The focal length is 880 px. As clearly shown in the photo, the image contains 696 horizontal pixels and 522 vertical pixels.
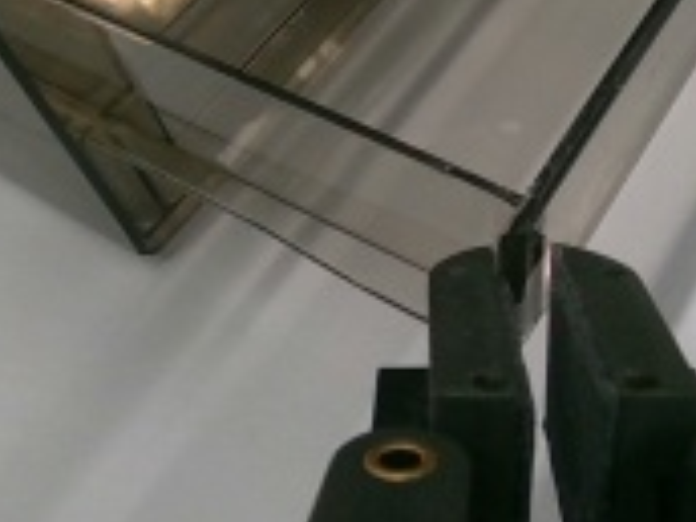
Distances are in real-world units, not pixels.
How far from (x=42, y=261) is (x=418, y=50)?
3.63 inches

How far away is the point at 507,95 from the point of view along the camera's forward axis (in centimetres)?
18.8

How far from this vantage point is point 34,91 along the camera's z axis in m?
0.13

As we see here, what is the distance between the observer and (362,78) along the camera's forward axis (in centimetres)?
19.7

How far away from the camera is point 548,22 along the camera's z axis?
0.20 meters

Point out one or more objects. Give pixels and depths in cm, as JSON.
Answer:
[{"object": "drawer", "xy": [386, 50], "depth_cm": 20.0}]

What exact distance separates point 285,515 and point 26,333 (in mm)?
65

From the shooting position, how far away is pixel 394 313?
0.540 feet

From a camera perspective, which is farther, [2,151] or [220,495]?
[2,151]

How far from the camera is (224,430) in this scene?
0.16 metres

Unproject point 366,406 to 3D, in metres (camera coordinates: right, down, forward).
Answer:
(0.004, 0.026, 0.156)

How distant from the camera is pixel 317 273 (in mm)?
172

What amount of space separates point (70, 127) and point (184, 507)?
6.6 cm

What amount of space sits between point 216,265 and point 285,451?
0.139ft

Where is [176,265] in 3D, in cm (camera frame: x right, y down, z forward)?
(-3.4, 0.1, 17.9)

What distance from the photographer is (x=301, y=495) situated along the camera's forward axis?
150mm

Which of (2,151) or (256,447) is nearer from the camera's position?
(256,447)
